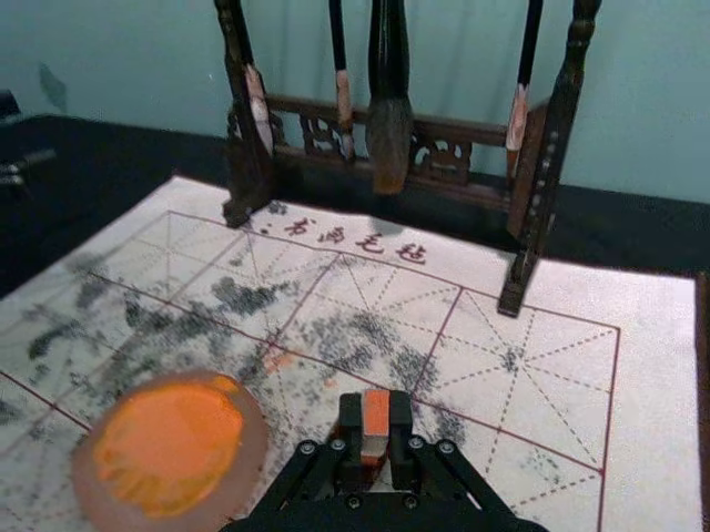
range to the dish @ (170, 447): 22.6 cm
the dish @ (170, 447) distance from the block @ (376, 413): 13.2 cm
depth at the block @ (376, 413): 15.5 cm
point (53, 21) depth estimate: 57.3 cm
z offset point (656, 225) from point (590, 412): 10.6 cm
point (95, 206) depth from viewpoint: 45.8 cm
